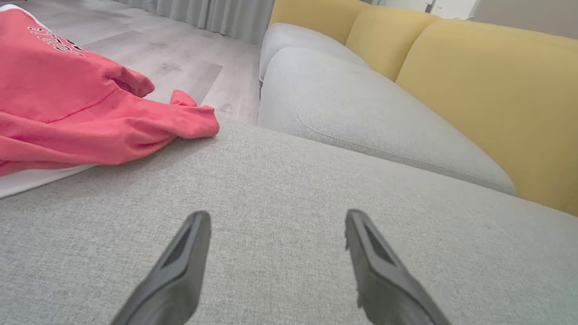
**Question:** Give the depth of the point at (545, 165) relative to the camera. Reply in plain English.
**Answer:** The depth of the point at (545, 165) is 77.3 cm.

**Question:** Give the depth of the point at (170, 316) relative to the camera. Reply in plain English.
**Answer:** The depth of the point at (170, 316) is 7.0 cm.

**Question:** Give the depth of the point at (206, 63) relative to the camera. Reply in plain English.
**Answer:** The depth of the point at (206, 63) is 228.7 cm.

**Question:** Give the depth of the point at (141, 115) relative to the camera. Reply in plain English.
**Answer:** The depth of the point at (141, 115) is 30.3 cm.

